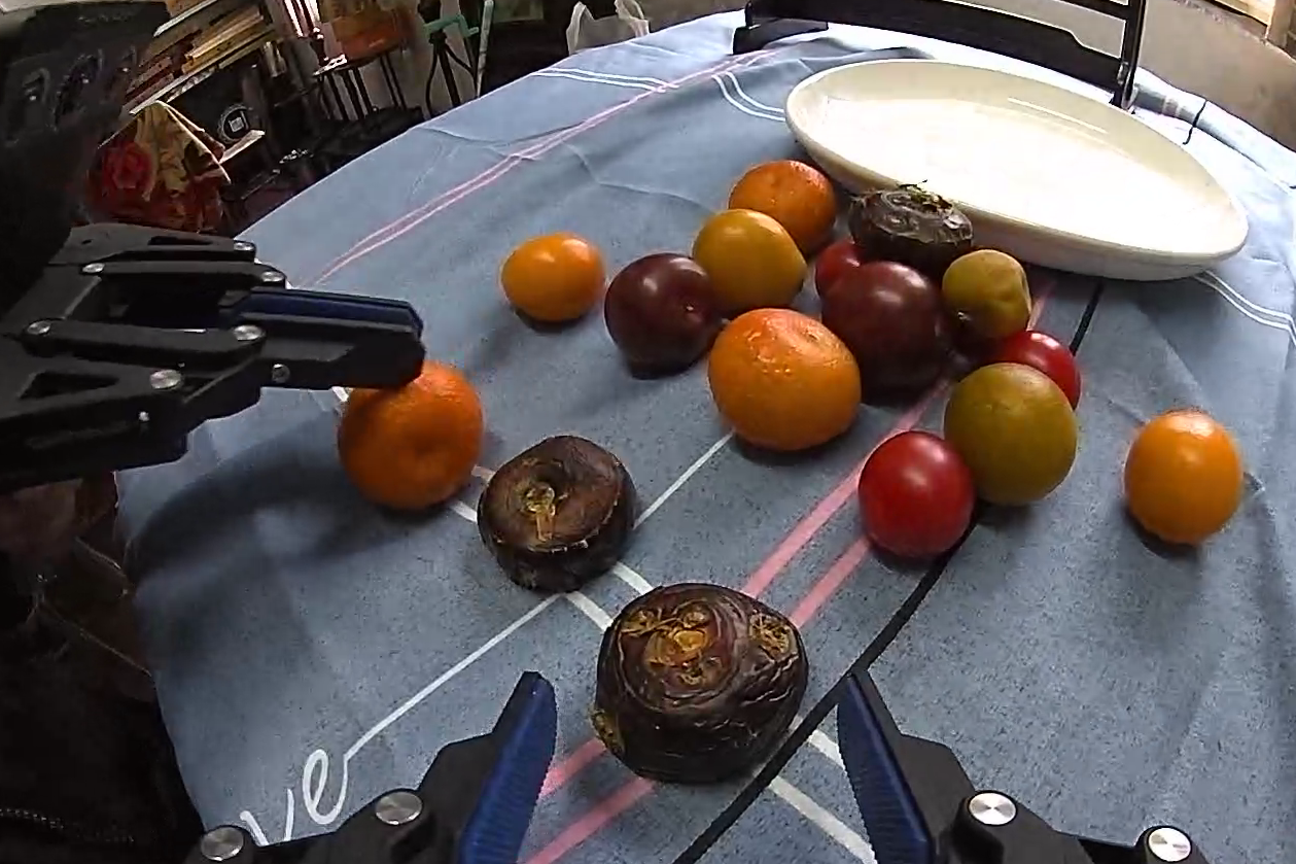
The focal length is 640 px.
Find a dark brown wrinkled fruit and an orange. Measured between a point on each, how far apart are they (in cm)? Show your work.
Dark brown wrinkled fruit: at (703, 677), depth ~ 12.0 cm
Orange: at (783, 379), depth ~ 16.0 cm
Gap across the image ~ 7.0 cm
Depth gap = 16.0 - 12.0 = 4.0 cm
Distance = sqrt(gap across the image**2 + depth gap**2) = sqrt(7.0**2 + 4.0**2) = 8.1 cm
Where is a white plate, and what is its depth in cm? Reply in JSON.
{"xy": [1063, 179], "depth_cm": 26.9}
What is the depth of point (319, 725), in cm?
13.4
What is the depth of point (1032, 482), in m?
0.143
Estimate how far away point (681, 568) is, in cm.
16.1
